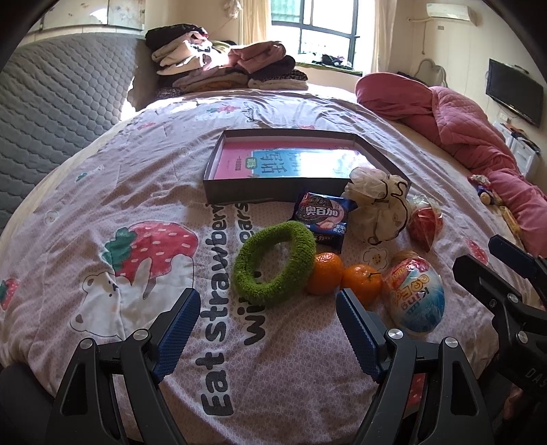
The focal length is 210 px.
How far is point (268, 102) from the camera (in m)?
0.68
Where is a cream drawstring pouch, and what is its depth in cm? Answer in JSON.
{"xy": [376, 209], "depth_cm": 21.4}
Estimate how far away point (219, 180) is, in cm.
24.2
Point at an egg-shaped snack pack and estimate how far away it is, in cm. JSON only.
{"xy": [415, 296], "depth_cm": 12.7}
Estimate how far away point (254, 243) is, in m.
0.19
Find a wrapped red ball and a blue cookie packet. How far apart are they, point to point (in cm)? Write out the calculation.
Wrapped red ball: at (424, 223), depth ≈ 19.7 cm
Blue cookie packet: at (321, 216), depth ≈ 21.1 cm
Offset across the image ≈ 12.6 cm
Depth offset = 21.1 - 19.7 = 1.4 cm
Total distance = sqrt(offset across the image^2 + depth offset^2) = sqrt(12.6^2 + 1.4^2) = 12.7 cm
